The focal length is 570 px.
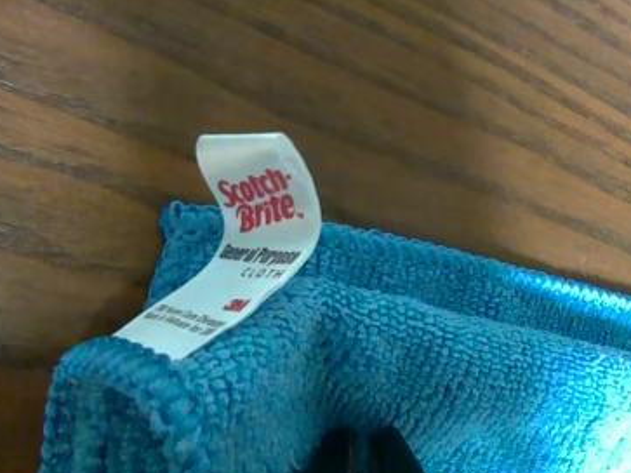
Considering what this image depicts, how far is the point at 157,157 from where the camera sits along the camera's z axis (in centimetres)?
8.8

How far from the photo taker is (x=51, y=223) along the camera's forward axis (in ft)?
0.27

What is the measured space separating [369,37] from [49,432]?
8.1 centimetres

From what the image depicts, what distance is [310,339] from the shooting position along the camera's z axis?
0.293 ft

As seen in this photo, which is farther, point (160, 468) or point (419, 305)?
point (419, 305)

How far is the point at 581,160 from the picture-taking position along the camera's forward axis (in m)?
0.13

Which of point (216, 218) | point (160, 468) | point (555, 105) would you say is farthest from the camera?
point (555, 105)

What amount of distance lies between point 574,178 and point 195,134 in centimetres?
8.5

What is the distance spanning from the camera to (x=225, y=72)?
92mm

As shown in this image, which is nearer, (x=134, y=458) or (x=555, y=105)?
(x=134, y=458)

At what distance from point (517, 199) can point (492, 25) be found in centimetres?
3.6

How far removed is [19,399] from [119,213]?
29 millimetres

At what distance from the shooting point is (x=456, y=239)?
0.11 m

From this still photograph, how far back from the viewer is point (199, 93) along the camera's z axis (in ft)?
0.30

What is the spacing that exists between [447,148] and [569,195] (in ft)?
0.12

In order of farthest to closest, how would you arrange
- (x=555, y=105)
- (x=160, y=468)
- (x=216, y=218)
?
(x=555, y=105), (x=216, y=218), (x=160, y=468)

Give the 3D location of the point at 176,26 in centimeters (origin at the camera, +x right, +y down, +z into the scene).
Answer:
(-2.1, -3.2, 8.9)

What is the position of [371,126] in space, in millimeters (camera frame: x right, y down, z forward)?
(10, -20, 103)

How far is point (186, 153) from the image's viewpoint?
90 millimetres

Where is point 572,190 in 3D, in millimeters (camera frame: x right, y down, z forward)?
(59, -10, 125)

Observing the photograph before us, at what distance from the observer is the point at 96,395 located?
73 millimetres

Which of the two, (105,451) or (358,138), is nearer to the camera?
(105,451)
